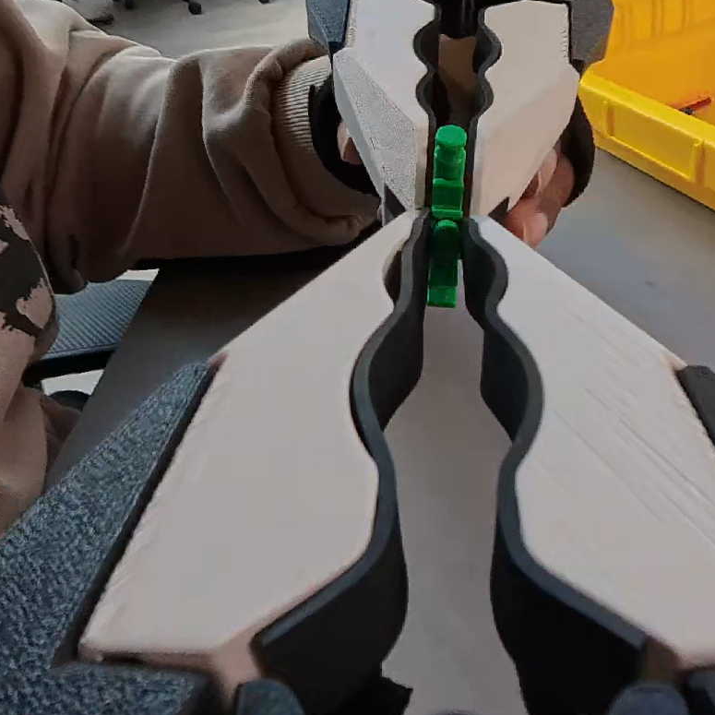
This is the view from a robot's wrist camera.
1. How far from the camera would you say the spot at (288, 615) is in cm?
7.0 cm
2. depth from camera for the spot at (286, 229)
I need it in cm.
39.7 cm
3. Depth of the spot at (136, 120) from the viewer in cm?
40.3 cm
4. Is the spot at (27, 41) farther from the camera than the spot at (329, 657), or is it the other way around?
the spot at (27, 41)
5. What depth does the camera see the spot at (418, 445) at in cm?
28.9 cm
6. Work out how far the spot at (27, 41) is from the spot at (286, 229). I need it in cm.
15.3 cm
7. Not the pixel distance, the real one: how far is the spot at (136, 120) from the spot at (423, 459) in cm?
24.7 cm
